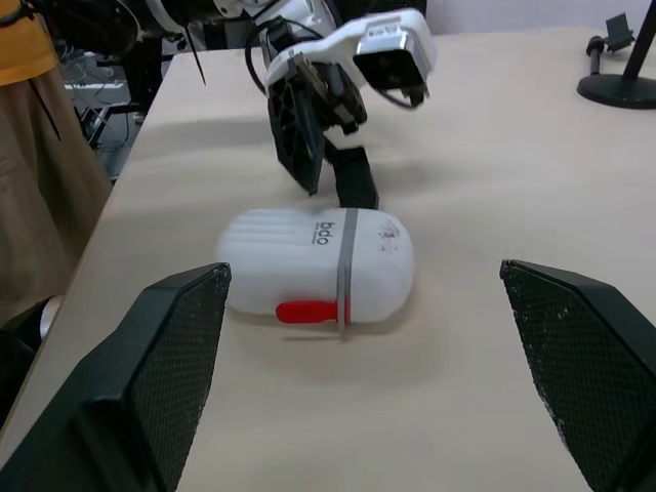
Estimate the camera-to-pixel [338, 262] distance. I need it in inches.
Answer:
7.5
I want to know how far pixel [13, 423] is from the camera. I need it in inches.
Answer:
6.6
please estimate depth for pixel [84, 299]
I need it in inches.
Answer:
9.0
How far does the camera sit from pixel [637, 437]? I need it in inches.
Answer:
2.4
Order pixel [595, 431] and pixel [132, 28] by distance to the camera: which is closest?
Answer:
pixel [595, 431]
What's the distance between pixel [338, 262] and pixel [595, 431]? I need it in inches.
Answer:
5.2
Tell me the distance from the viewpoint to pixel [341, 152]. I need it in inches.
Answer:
11.2
